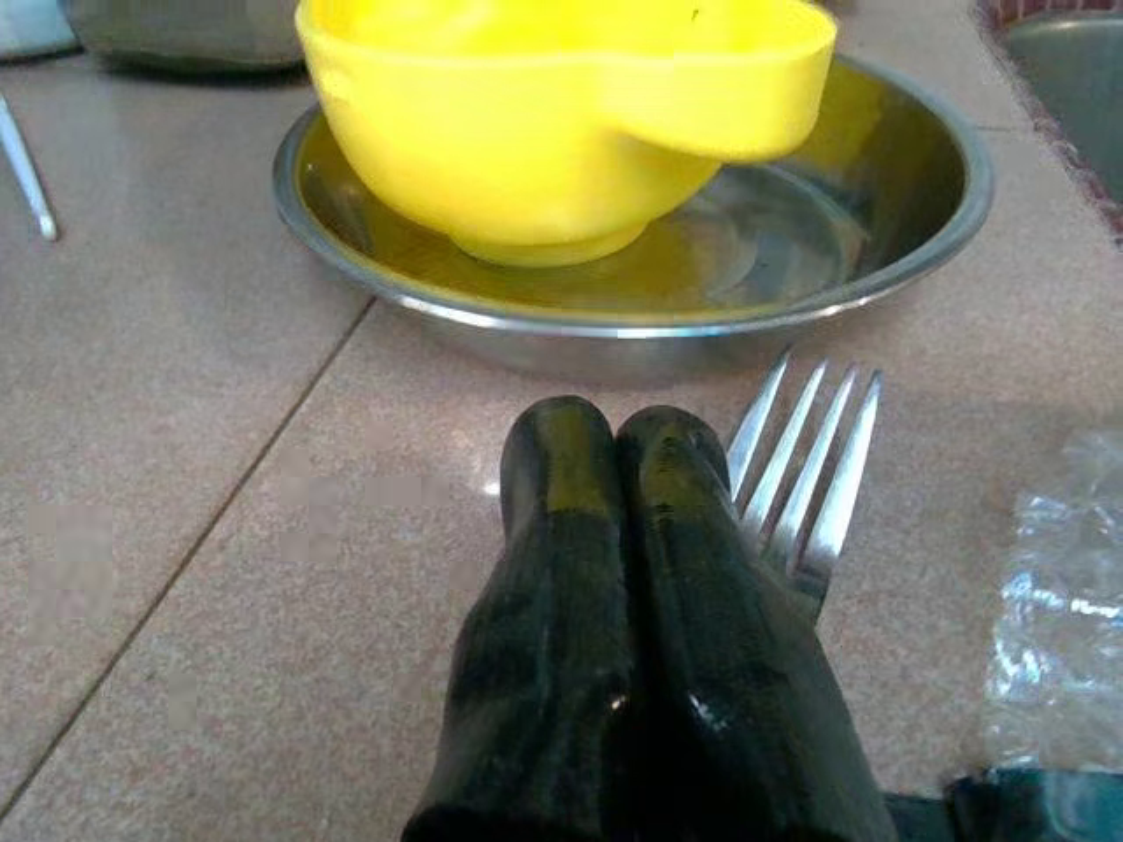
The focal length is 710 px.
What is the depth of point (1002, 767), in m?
0.092
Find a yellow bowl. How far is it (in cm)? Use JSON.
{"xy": [532, 130], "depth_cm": 12.7}
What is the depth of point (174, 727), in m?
0.105
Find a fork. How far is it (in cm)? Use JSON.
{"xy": [804, 562], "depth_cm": 11.9}
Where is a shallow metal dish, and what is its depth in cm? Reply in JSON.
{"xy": [790, 244], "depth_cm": 18.6}
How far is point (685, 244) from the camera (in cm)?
18.9
